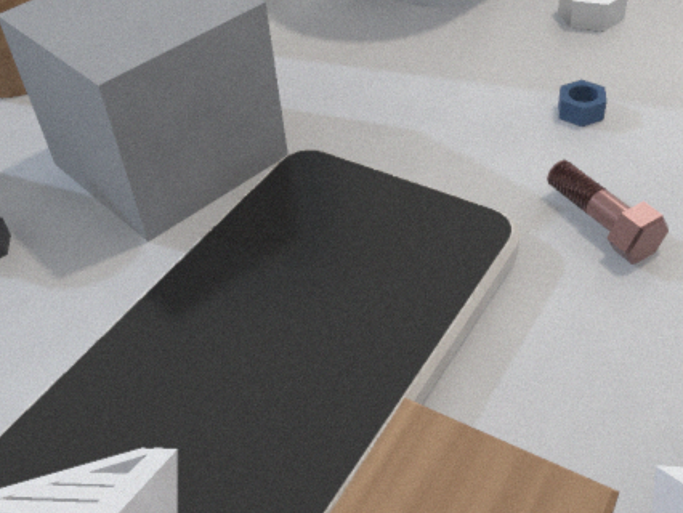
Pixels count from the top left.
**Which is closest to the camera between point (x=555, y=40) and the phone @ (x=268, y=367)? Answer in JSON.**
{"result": "phone @ (x=268, y=367)"}

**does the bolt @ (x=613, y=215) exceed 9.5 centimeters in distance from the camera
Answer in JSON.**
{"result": true}

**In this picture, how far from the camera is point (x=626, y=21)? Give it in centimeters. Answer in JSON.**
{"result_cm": 28.6}

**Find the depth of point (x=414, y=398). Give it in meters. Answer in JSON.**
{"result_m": 0.177}

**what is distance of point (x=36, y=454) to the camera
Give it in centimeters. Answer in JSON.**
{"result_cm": 17.2}

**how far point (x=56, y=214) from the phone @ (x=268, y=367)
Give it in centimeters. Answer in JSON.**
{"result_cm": 9.0}

